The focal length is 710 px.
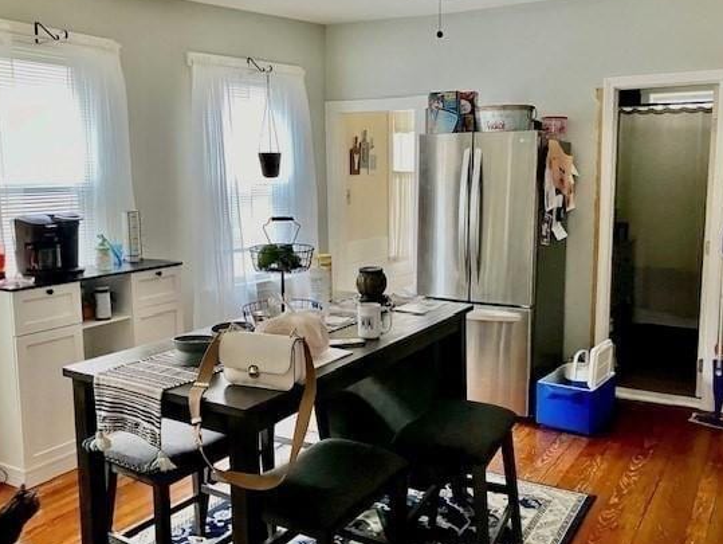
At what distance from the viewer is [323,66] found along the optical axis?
5399mm

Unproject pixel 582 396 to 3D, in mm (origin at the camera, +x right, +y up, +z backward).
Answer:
(1213, -683, -3855)

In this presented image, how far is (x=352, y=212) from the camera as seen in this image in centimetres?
574

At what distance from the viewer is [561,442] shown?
3.83 metres

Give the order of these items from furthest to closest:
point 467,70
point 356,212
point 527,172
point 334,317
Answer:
point 356,212, point 467,70, point 527,172, point 334,317

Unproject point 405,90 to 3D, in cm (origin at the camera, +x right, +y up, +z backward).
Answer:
(32, 131, -506)

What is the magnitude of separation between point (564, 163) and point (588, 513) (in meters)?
2.04

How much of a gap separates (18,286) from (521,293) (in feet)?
8.59

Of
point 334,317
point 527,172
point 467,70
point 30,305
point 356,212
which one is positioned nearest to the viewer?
point 334,317

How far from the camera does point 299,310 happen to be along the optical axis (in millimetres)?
2346

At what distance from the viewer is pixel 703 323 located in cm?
422

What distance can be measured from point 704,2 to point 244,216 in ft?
10.1

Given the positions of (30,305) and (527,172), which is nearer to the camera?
(30,305)

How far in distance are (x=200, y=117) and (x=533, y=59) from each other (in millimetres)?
2158

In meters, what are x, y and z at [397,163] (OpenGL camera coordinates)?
(0.33, 1.00, -6.47)

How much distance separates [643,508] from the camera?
10.0 feet

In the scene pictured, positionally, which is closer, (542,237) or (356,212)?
(542,237)

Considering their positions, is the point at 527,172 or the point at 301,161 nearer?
the point at 527,172

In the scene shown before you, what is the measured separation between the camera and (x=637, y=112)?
536 cm

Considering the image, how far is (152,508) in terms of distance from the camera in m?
3.13

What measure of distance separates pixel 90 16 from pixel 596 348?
10.9ft

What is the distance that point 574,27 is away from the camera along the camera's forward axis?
14.3 feet

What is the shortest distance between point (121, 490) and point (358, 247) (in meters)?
3.03
